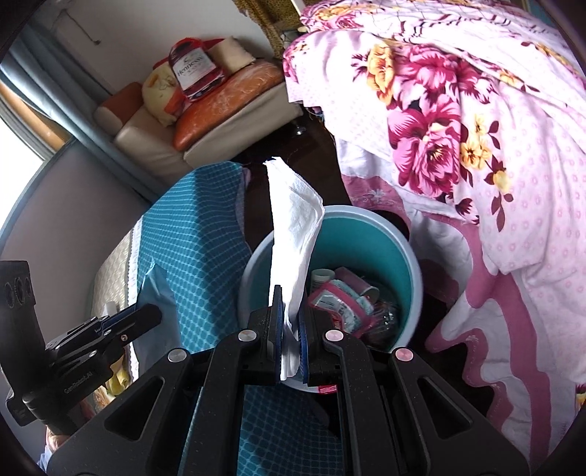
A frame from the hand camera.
how much deeper in the frame is the spot at pixel x=152, y=164 than the spot at pixel x=454, y=188
[inches] No need to be exact. Leave out the unit.
Answer: 30
Based on this photo, what's the distance between the spot at pixel x=103, y=241 and the spot at pixel x=454, y=188 (inches)? No need to be exact. Leave out the unit.
Answer: 44
How much more distant than the spot at pixel x=375, y=223 is the spot at pixel x=103, y=241 (inches)? No need to be exact. Leave out the unit.
Answer: 18
Depth to the spot at pixel x=430, y=193, please. [inches] No need to be exact. Leave out the unit.
Answer: 8
